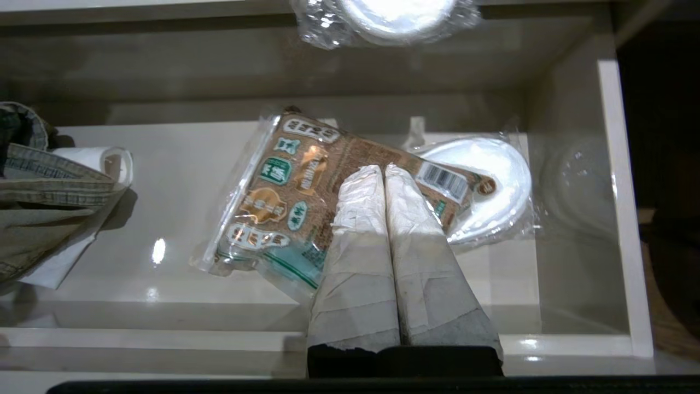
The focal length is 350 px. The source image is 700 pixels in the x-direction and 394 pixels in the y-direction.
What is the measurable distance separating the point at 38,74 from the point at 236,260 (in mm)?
325

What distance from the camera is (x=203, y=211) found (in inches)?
17.02

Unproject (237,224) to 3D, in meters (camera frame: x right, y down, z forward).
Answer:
(-0.115, 0.026, 0.357)

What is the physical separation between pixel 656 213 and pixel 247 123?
87.3 cm

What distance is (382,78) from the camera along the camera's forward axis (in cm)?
39.4

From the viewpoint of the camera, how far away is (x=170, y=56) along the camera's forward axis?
36.3 cm

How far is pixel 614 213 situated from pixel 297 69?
0.320 meters

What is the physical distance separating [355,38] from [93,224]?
40.2 cm

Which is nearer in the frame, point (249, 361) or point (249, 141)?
point (249, 361)

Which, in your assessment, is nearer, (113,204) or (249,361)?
(249,361)

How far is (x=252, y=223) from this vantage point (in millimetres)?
356

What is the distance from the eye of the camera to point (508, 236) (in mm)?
392

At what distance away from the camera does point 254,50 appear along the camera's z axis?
351 mm

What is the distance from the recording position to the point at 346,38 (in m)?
0.219

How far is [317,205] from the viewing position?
35.0 centimetres

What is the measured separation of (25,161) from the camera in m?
0.366

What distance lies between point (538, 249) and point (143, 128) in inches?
19.71

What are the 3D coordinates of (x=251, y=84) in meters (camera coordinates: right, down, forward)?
(-0.117, -0.134, 0.415)

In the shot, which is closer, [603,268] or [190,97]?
[603,268]

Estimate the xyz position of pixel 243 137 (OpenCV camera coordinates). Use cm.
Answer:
(-13.5, -7.6, 43.9)

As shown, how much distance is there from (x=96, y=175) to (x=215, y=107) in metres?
0.154
